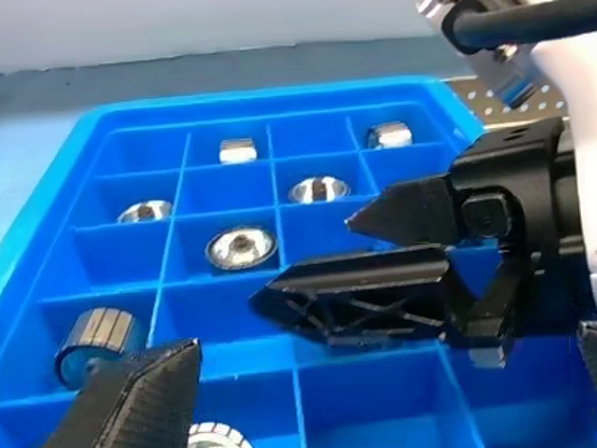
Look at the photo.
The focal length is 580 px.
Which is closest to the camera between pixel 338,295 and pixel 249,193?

pixel 338,295

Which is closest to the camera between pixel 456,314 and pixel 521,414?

pixel 456,314

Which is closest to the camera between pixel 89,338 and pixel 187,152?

pixel 89,338

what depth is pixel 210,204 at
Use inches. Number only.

13.8

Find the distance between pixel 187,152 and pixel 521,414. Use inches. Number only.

9.8

